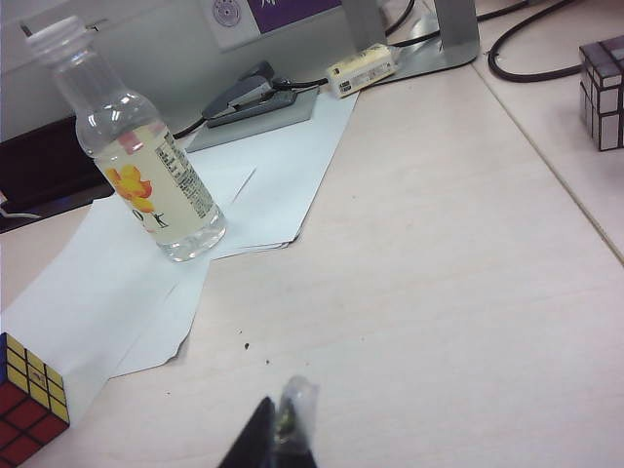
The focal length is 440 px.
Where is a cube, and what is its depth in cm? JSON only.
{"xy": [601, 58], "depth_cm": 29.9}
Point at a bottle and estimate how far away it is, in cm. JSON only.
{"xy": [122, 132], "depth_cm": 33.2}
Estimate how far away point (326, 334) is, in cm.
27.9
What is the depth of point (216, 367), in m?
0.292
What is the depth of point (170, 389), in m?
0.291
